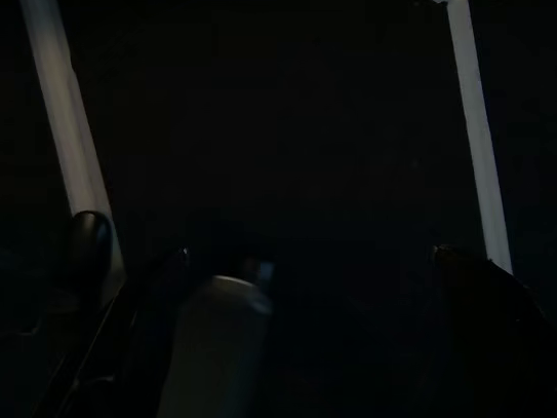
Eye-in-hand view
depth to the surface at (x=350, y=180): 0.678 m
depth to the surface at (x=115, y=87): 0.671 m
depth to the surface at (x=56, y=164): 0.669 m
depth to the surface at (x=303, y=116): 0.672 m
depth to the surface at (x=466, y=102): 0.681 m
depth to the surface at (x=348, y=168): 0.677 m
